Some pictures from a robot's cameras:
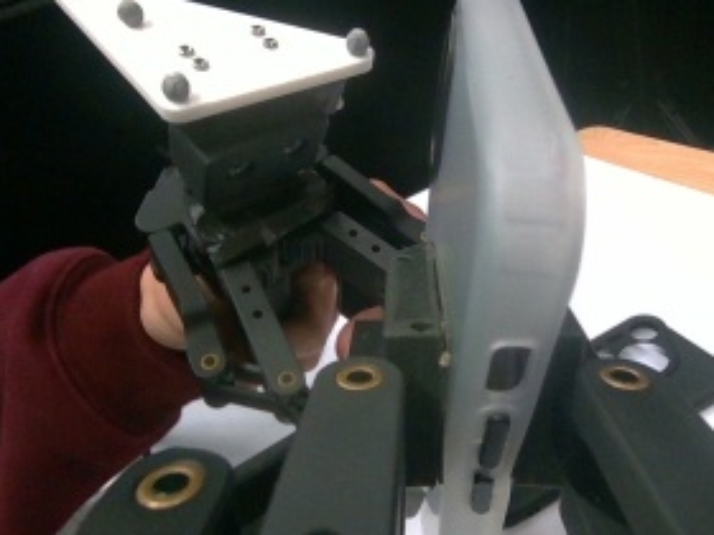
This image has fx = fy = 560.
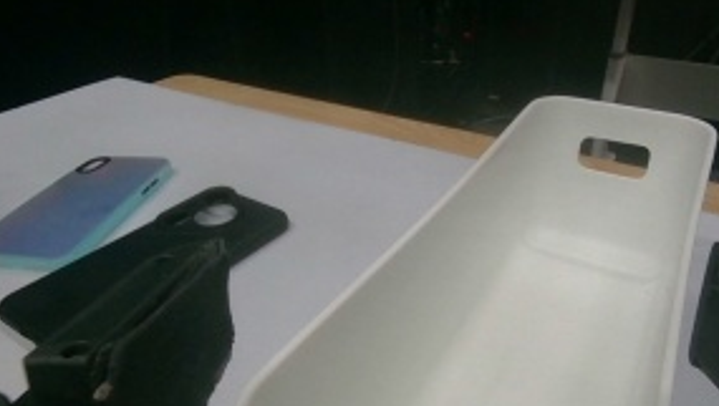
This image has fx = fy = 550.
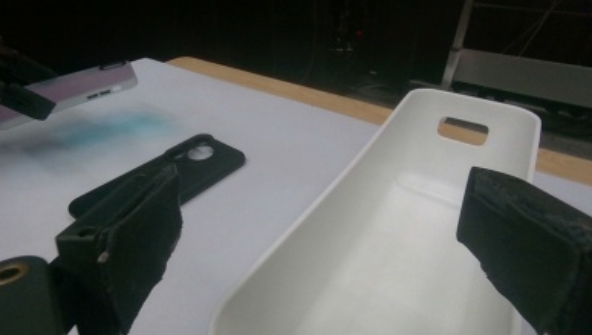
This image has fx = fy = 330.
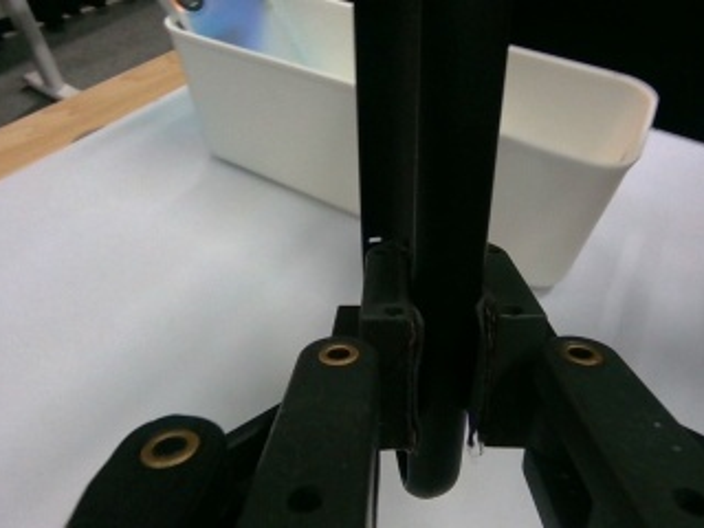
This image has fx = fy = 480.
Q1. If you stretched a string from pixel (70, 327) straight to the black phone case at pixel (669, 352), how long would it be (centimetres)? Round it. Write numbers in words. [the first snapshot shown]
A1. Thirty-two centimetres.

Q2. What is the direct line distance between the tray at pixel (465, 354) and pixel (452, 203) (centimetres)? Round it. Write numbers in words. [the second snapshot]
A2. Nine centimetres.

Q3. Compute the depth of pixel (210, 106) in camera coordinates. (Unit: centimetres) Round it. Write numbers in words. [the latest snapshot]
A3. Thirty-one centimetres.

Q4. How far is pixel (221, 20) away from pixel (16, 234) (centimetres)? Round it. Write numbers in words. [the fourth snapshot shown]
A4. Eighteen centimetres.

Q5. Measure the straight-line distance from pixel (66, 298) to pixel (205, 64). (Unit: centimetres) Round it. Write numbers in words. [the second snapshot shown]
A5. One hundred forty-four centimetres.

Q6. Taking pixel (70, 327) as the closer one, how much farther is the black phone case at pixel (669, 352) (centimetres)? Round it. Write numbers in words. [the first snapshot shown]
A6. Seven centimetres.

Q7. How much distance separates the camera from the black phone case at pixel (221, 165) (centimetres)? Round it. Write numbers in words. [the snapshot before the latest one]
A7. Thirty-four centimetres.

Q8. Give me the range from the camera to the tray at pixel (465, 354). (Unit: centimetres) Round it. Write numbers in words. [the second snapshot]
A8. Twenty-seven centimetres.

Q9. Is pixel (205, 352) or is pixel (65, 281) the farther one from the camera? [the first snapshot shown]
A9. Pixel (65, 281).

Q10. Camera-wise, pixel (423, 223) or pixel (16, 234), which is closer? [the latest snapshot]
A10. Pixel (423, 223).

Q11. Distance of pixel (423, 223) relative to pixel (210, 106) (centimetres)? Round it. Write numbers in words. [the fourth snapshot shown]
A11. Twenty-eight centimetres.

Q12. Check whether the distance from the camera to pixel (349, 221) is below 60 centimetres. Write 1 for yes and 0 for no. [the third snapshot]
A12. 1

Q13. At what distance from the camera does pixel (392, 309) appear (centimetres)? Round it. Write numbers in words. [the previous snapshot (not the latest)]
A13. Twenty-three centimetres.

